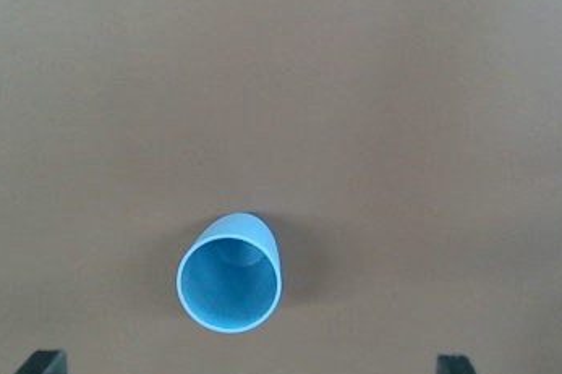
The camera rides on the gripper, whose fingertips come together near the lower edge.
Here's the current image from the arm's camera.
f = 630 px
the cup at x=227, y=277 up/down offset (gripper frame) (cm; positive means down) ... 10
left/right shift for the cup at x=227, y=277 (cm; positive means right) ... -5
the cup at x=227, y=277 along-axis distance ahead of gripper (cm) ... 37
